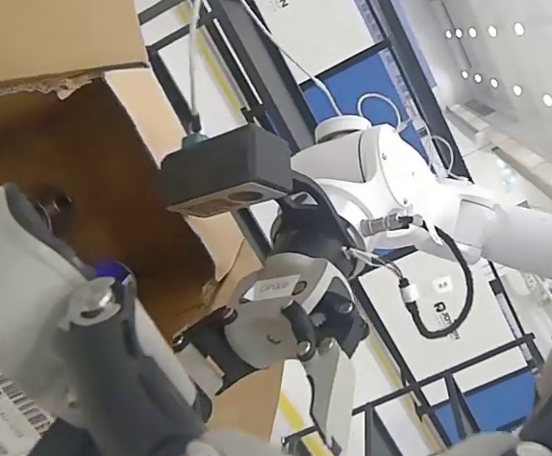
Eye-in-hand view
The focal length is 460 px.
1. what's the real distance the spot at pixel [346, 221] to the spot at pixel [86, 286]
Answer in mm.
244 millimeters
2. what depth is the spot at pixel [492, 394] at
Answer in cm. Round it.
339 centimeters
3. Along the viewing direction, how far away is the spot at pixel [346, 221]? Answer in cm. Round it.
32 centimeters
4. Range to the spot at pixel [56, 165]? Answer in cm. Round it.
56 centimeters
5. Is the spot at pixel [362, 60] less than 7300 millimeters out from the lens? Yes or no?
Yes
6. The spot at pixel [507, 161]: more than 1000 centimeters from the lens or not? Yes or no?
No
